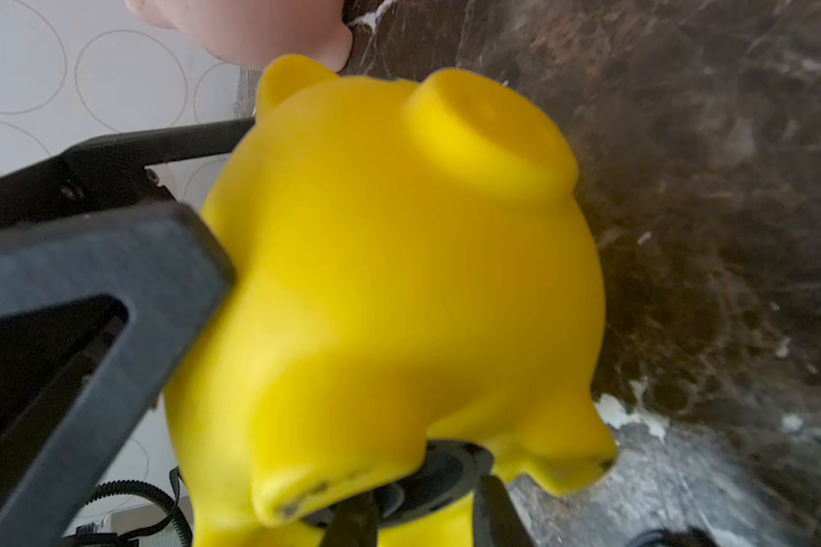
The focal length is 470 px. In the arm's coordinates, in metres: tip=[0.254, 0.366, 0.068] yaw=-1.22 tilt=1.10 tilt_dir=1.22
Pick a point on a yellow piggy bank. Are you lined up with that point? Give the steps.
Yellow piggy bank: pixel (387, 365)
Going straight down, the gripper lands at: (427, 501)
Error right in the picture ≈ 0.019 m (as if seen from straight overhead; perspective puts the point's pixel left of the landing spot)
Error up in the picture ≈ 0.028 m
Picture right, in the arm's axes = (cos(yaw), sin(yaw)) = (cos(-1.22), sin(-1.22)) = (0.344, -0.939)
Picture up, in the arm's axes = (-sin(yaw), cos(yaw)) = (0.939, 0.344)
Move = error right · picture right + error up · picture up = 0.019 · (0.344, -0.939) + 0.028 · (0.939, 0.344) = (0.033, -0.008) m
Target = tip + move = (0.254, 0.366) + (0.033, -0.008) = (0.287, 0.358) m
Length of the move = √(0.033² + (-0.008)²) = 0.034 m
Lined up (within 0.02 m)? 0.034 ≥ 0.02, so no
